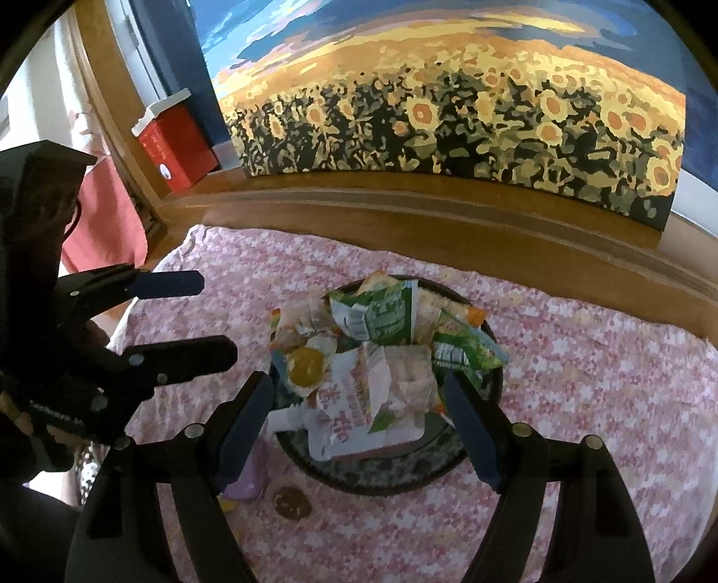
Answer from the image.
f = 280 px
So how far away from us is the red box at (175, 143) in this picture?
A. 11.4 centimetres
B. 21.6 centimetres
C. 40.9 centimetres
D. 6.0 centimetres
C.
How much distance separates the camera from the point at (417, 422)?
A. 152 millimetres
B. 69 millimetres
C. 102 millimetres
A.
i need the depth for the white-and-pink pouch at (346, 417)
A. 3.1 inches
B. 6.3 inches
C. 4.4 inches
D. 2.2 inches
B.
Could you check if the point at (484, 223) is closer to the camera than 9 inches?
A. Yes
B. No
A.
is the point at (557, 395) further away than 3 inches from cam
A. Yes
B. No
A.
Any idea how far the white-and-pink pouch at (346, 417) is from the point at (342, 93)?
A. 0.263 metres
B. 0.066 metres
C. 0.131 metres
A.
